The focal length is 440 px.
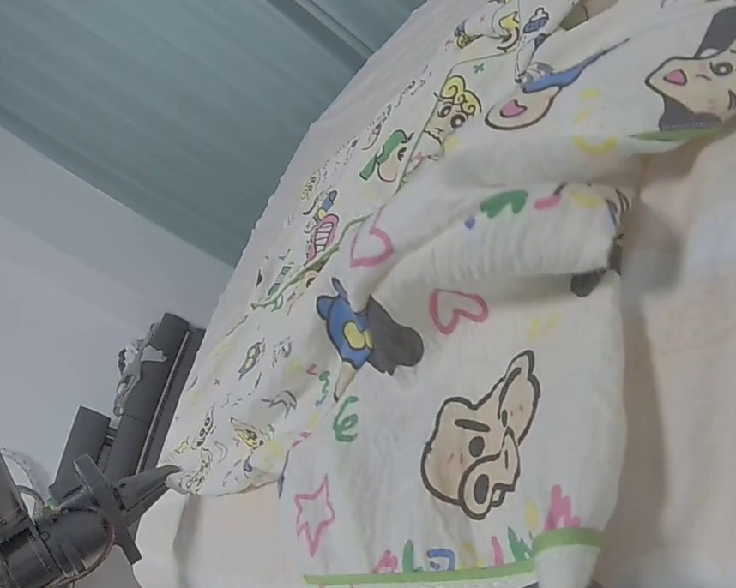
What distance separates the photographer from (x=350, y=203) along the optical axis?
38.7 centimetres

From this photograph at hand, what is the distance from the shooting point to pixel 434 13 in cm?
79.2

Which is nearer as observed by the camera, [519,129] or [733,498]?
[733,498]

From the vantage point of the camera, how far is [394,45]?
974 millimetres

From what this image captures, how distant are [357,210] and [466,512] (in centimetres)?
26.2

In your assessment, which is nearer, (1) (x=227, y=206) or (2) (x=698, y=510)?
(2) (x=698, y=510)

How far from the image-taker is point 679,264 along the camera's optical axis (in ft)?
0.300

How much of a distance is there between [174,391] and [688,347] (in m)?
2.565

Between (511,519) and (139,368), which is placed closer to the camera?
(511,519)

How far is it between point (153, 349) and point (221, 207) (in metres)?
0.797

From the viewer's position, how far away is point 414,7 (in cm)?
147.4

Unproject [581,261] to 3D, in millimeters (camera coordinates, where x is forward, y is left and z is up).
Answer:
(96, -49, 9)

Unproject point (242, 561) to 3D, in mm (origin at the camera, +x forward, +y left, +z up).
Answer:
(265, 91, -163)

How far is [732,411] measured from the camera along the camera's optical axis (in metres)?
0.064

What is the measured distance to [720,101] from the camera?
9.4cm

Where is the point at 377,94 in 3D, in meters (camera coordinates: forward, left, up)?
(0.699, -0.001, 0.310)

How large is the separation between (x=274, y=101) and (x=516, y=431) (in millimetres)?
2027

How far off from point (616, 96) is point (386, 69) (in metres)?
0.788

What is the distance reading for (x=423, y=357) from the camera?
0.143 m

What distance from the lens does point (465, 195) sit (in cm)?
11.6

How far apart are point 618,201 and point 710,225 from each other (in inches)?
0.99

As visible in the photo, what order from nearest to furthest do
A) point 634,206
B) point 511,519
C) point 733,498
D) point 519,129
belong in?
point 733,498, point 511,519, point 634,206, point 519,129

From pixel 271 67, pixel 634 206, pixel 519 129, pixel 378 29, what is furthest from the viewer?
pixel 271 67
